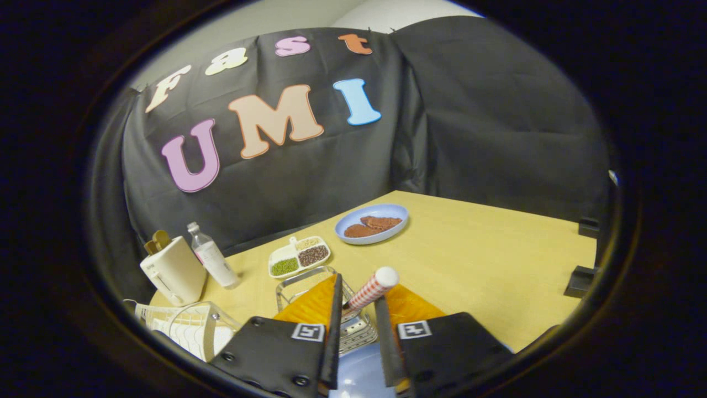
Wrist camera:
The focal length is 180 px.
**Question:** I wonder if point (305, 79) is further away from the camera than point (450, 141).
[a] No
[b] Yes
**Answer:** [a]

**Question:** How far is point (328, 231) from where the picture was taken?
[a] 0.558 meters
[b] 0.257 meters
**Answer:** [a]

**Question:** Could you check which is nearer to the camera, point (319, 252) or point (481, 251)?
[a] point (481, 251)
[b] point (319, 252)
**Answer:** [a]

